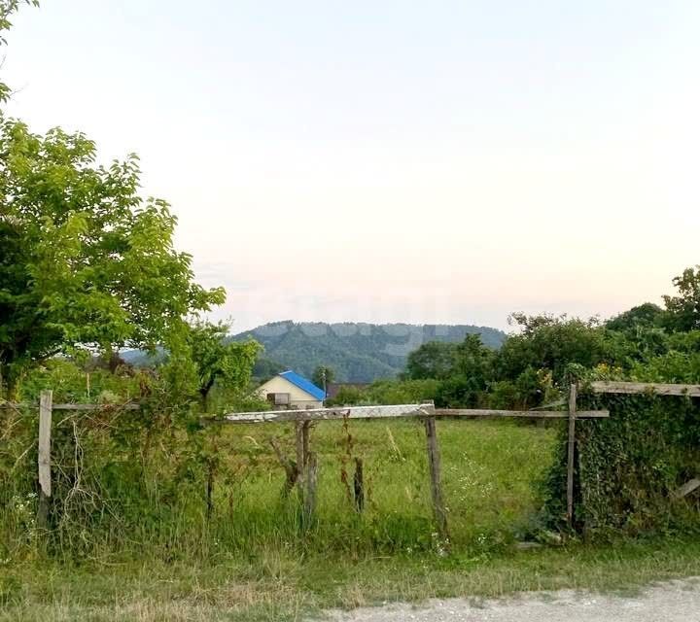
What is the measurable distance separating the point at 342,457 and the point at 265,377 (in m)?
66.5

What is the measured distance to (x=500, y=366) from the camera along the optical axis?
30.2m

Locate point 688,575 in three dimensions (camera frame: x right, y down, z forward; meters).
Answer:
(2.93, 2.29, 5.68)

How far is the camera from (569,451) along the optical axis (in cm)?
670

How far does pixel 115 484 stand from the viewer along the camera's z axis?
6.16 meters

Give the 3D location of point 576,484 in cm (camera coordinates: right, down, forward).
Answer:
(232, 178, 672)

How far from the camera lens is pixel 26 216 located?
45.9 ft

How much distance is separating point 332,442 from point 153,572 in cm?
578

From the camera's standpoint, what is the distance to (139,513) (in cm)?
613

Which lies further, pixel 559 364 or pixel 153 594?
pixel 559 364

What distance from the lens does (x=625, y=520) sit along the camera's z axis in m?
6.72

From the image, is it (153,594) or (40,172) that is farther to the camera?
(40,172)

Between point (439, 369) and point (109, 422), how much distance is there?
42762 mm

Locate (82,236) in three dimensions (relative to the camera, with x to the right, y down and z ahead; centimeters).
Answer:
(-591, -164, 1447)

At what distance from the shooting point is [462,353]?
1330 inches

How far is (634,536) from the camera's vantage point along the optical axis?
6.68m

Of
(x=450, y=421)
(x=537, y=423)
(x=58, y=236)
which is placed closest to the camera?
(x=58, y=236)

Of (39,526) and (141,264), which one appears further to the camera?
(141,264)

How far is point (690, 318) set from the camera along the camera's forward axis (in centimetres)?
3072

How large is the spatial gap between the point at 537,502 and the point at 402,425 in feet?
42.6

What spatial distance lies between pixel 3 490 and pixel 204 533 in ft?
6.11

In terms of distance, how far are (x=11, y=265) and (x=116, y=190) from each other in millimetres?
3066

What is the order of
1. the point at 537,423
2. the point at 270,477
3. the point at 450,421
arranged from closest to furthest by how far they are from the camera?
the point at 270,477 → the point at 537,423 → the point at 450,421
